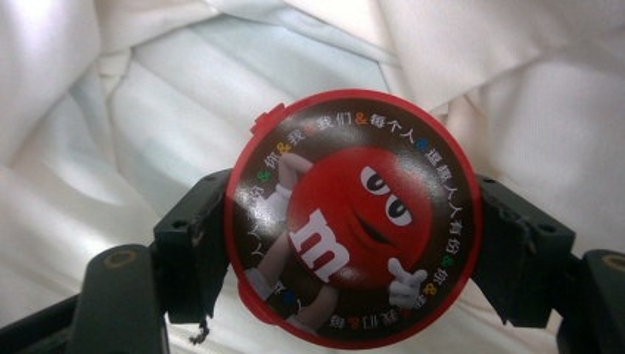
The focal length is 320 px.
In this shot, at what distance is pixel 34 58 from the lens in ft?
0.42

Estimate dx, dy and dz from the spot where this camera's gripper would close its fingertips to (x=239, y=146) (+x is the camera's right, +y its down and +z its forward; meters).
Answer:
(-0.052, -0.024, 0.078)

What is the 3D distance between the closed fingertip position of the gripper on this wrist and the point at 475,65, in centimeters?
9.1

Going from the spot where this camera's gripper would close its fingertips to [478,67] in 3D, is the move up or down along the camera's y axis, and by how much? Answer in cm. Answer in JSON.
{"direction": "up", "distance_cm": 5.5}

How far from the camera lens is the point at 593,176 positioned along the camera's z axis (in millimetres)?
118

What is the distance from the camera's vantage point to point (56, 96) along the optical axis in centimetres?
14.1

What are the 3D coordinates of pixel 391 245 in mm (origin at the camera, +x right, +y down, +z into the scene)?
(21, 18, 83)

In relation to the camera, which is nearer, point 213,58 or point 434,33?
point 434,33

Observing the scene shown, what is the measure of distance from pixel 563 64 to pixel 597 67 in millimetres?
10

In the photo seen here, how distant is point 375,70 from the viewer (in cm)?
19.6

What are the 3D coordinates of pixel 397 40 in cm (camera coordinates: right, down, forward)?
(4.3, -6.9, 16.2)

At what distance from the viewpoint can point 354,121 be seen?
0.08 m

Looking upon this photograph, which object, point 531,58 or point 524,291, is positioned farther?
point 531,58

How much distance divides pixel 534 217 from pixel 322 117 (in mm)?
54

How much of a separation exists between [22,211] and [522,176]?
0.659ft

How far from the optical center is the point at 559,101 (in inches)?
4.86

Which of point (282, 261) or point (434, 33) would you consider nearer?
point (282, 261)

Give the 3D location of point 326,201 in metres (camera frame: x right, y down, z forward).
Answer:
(0.004, 0.006, 0.083)

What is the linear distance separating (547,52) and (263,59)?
0.14 m

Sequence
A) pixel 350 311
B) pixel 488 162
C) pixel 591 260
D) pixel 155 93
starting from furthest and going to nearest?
pixel 155 93 > pixel 488 162 > pixel 350 311 > pixel 591 260

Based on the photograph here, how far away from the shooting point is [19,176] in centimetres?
12.9

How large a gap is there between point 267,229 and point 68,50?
128 millimetres

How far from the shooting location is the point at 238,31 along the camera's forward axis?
195mm

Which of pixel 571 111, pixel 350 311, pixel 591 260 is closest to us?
pixel 591 260

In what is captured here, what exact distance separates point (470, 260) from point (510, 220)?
16 mm

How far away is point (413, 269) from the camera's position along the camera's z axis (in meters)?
0.08

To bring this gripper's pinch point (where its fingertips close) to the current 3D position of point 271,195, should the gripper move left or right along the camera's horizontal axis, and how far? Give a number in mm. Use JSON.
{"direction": "left", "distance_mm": 19}
